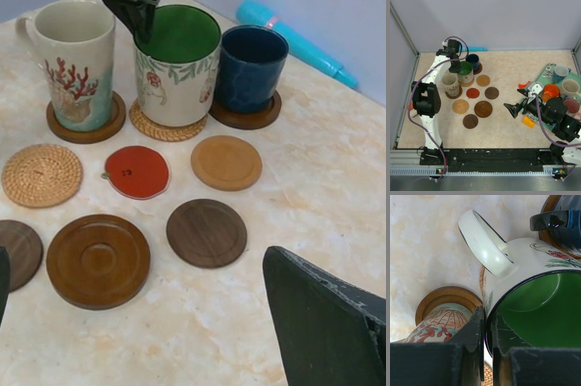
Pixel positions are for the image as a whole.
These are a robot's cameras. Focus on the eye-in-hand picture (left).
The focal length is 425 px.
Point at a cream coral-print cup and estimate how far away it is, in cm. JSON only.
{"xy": [76, 52], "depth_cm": 45.5}
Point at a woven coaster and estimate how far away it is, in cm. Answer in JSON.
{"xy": [163, 131], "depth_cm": 56.6}
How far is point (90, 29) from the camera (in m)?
0.512
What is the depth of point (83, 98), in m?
0.509
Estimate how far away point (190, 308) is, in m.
0.427
